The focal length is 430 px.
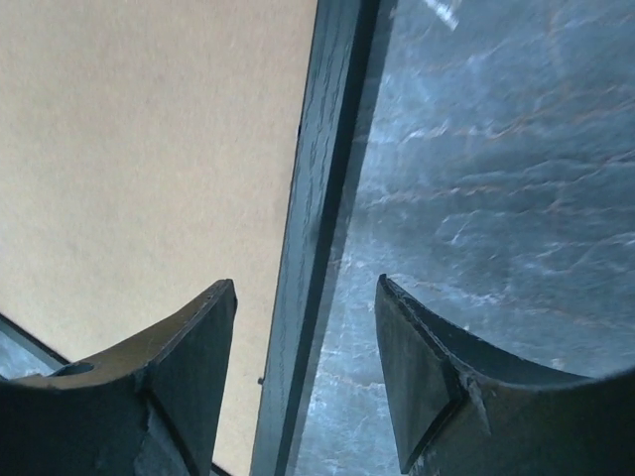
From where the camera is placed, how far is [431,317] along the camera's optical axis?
10.5cm

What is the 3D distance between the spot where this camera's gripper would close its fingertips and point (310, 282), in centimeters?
3.8

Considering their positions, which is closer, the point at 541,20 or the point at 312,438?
the point at 541,20

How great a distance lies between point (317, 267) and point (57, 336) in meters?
0.245

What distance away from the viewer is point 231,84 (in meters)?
0.170

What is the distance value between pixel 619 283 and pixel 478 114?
0.070 m

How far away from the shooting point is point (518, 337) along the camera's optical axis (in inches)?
6.27

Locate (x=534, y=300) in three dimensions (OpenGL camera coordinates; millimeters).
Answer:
(76, -22, -152)

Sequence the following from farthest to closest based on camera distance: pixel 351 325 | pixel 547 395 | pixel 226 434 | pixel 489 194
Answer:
pixel 226 434 → pixel 351 325 → pixel 489 194 → pixel 547 395

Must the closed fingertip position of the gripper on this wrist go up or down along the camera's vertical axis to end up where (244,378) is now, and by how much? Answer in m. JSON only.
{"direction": "down", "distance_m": 0.058}

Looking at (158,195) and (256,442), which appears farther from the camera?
(256,442)

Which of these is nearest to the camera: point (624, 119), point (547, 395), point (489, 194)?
point (547, 395)

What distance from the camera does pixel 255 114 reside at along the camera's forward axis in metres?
0.169

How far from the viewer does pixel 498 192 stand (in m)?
0.145

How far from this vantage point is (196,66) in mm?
174

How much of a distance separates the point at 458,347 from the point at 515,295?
3.20 inches

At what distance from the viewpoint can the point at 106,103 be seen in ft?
0.674

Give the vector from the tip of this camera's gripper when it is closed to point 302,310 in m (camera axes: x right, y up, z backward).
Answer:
(-0.002, -0.016, -0.046)

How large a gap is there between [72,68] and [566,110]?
21.6cm

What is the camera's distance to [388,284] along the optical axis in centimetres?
13.5

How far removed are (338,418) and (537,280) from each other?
0.404 ft

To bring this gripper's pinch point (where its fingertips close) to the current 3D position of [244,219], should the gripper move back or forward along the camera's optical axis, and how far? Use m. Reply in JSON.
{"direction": "forward", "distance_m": 0.040}

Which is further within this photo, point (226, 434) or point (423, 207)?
point (226, 434)

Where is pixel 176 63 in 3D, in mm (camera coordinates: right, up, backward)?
(-59, 73, -179)

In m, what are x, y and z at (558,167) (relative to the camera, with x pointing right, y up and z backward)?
(0.075, 0.022, -0.134)

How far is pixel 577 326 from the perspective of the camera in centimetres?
14.8

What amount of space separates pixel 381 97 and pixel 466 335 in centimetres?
9.3
